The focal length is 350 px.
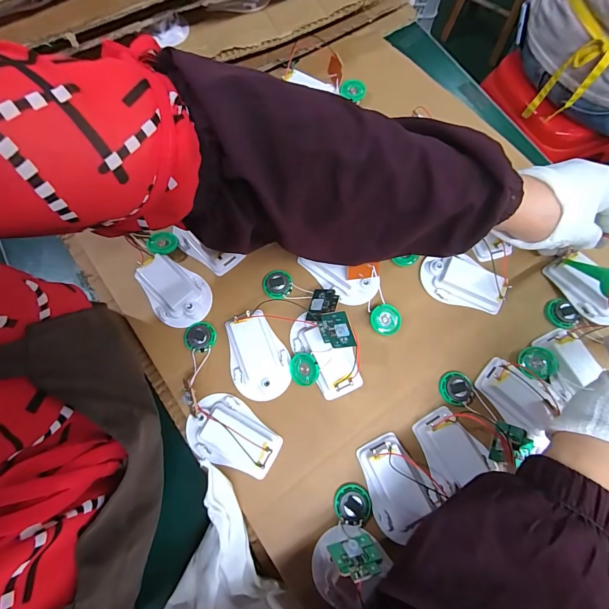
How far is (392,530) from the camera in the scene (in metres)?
0.272

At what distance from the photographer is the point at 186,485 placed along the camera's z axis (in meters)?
0.311

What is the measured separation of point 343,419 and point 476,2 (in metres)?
1.644

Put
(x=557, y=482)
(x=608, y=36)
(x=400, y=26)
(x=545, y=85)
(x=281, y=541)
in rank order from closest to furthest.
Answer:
(x=557, y=482), (x=281, y=541), (x=400, y=26), (x=608, y=36), (x=545, y=85)

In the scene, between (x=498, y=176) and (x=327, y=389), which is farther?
(x=327, y=389)

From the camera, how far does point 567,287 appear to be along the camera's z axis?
1.065ft

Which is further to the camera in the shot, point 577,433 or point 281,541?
point 281,541

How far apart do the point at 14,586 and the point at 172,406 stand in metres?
0.171

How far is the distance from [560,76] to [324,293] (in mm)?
738

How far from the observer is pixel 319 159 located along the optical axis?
0.691ft

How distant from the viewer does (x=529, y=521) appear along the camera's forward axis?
0.590 ft

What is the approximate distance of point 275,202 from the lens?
219 mm

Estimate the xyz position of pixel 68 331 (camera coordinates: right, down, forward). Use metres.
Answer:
(-0.147, 0.017, 0.217)

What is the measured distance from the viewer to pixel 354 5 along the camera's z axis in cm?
41.1

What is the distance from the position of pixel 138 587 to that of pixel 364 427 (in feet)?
0.631

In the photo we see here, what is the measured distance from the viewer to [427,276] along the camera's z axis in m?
0.338

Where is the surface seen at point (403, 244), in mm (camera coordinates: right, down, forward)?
(80, -48, 282)

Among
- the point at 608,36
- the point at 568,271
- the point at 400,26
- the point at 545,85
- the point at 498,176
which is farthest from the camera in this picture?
the point at 545,85

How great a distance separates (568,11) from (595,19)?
0.182 ft

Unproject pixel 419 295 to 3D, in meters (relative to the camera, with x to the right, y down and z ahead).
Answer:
(0.111, -0.009, 0.336)

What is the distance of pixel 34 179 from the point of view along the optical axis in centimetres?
15.3

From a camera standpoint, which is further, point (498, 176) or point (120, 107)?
point (498, 176)

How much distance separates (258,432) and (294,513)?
70 millimetres
